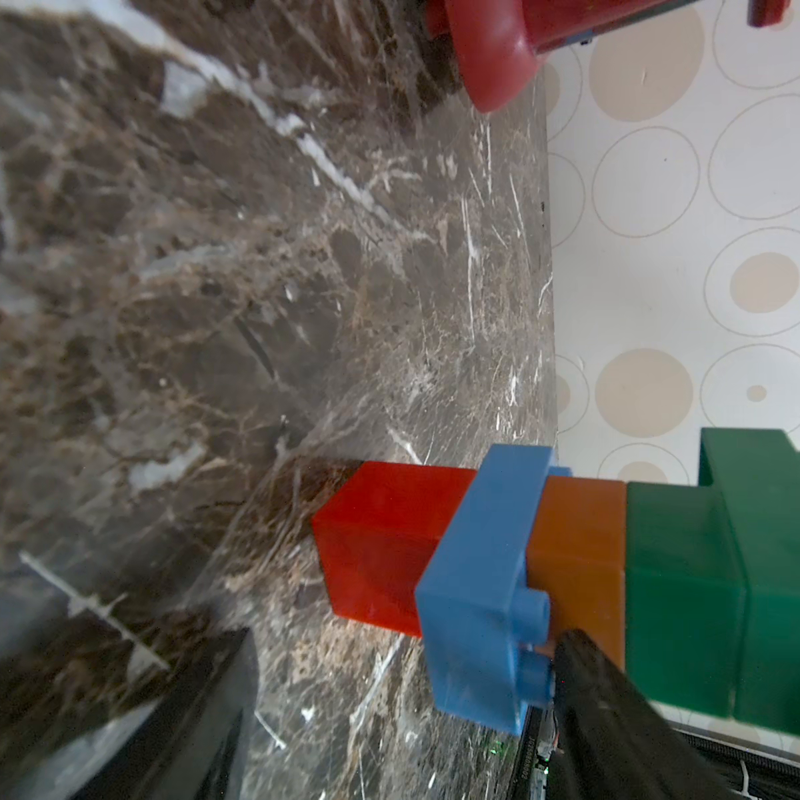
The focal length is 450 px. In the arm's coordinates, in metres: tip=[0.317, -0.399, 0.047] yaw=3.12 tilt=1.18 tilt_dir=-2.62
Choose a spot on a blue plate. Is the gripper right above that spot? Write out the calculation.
Blue plate: pixel (479, 589)
Going straight down, the gripper lands at: (399, 653)
Error right in the image ≈ 0.000 m
Error up in the image ≈ 0.016 m
Image right, in the arm's axes = (cos(yaw), sin(yaw)) = (cos(3.12), sin(3.12)) = (-1.000, 0.022)
Image up, in the arm's axes = (-sin(yaw), cos(yaw)) = (-0.022, -1.000)
Move = error right × image right + error up × image up = 0.000 × (-1.000, 0.022) + 0.016 × (-0.022, -1.000) = (0.000, -0.016) m
Target = tip + move = (0.317, -0.399) + (0.000, -0.016) = (0.317, -0.415) m
Distance to move = √(0.000² + (-0.016)²) = 0.016 m
Lined up (within 0.02 m)? 0.016 < 0.02, so yes
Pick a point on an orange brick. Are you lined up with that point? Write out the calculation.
Orange brick: pixel (582, 548)
Going straight down, the gripper lands at: (399, 653)
Error right in the image ≈ 0.016 m
Error up in the image ≈ 0.021 m
Image right, in the arm's axes = (cos(yaw), sin(yaw)) = (cos(3.12), sin(3.12)) = (-1.000, 0.022)
Image up, in the arm's axes = (-sin(yaw), cos(yaw)) = (-0.022, -1.000)
Move = error right × image right + error up × image up = 0.016 × (-1.000, 0.022) + 0.021 × (-0.022, -1.000) = (-0.016, -0.021) m
Target = tip + move = (0.317, -0.399) + (-0.016, -0.021) = (0.301, -0.420) m
Distance to move = √((-0.016)² + (-0.021)²) = 0.026 m
Lined up (within 0.02 m)? 0.026 ≥ 0.02, so no
